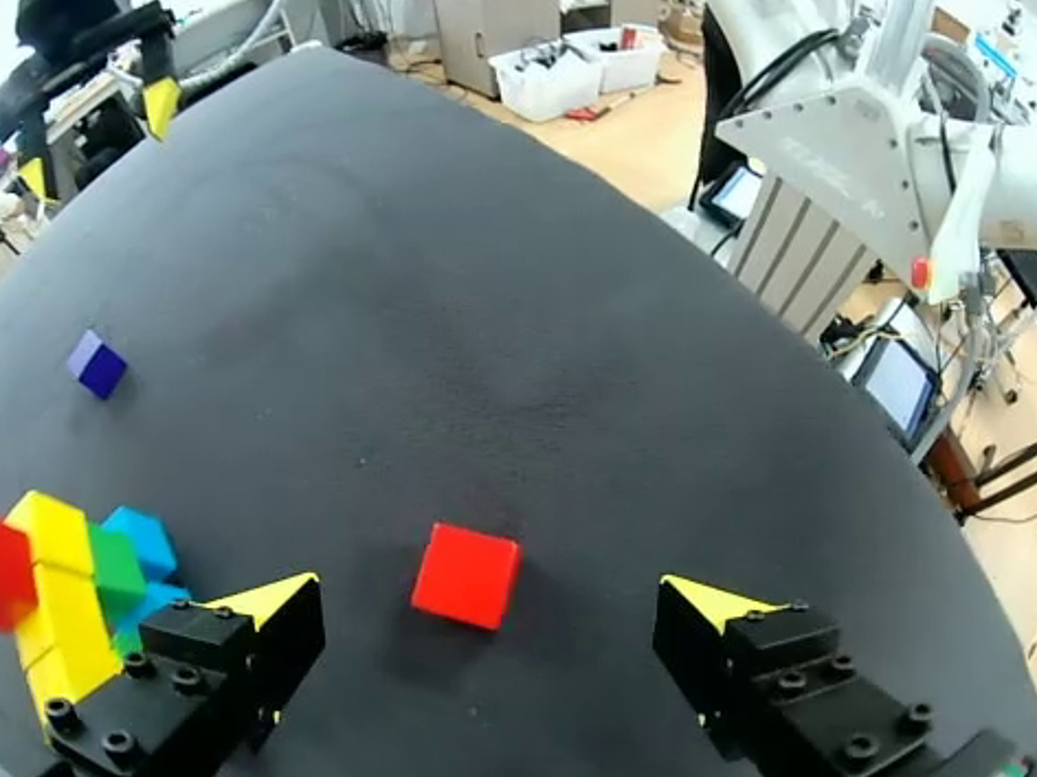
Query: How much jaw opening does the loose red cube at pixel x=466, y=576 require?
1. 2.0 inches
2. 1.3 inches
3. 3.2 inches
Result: 2. 1.3 inches
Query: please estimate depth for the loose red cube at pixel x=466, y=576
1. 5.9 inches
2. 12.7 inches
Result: 1. 5.9 inches
